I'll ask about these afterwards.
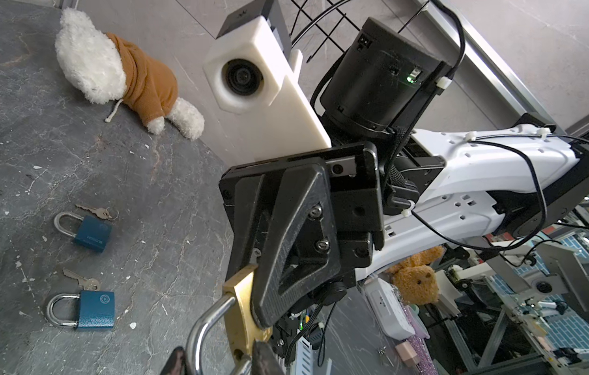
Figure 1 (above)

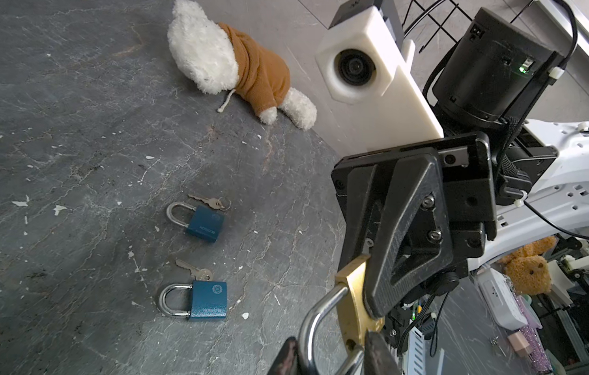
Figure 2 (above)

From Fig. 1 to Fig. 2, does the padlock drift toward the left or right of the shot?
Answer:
Right.
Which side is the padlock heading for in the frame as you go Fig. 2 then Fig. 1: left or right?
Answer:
Left.
